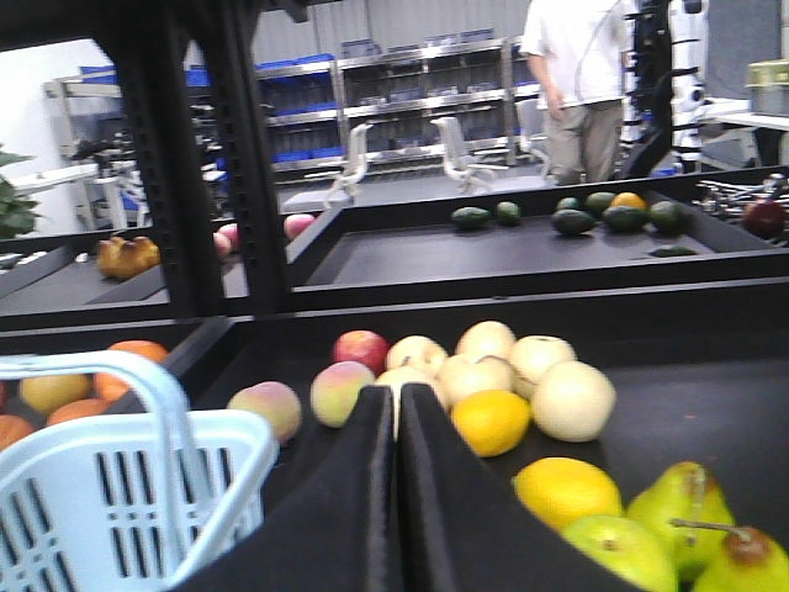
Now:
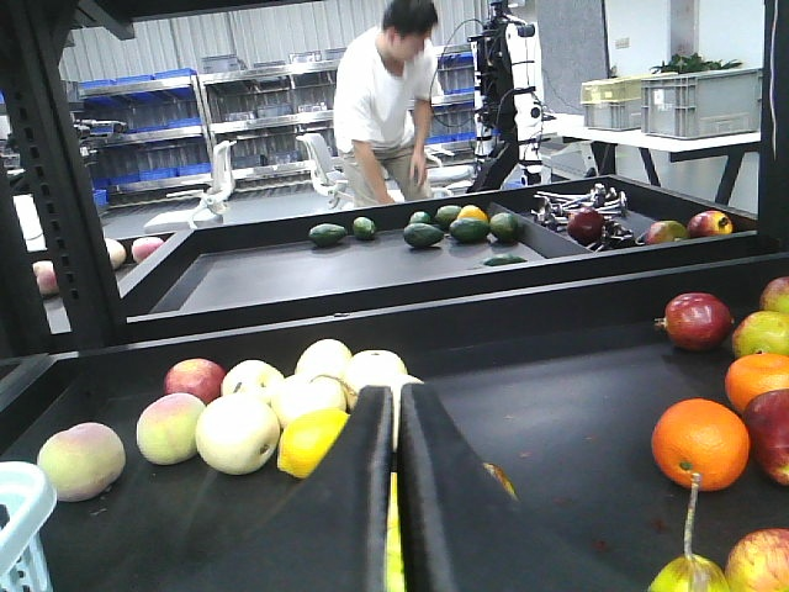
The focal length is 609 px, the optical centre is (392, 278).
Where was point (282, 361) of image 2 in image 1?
[443, 340]
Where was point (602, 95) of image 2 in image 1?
[774, 77]
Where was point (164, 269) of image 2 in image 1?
[318, 244]
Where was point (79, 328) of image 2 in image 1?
[255, 294]
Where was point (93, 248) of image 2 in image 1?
[271, 220]
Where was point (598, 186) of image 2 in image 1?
[775, 177]
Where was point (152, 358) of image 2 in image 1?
[319, 326]
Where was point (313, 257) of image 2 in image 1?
[456, 239]
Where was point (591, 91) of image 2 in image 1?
[760, 73]
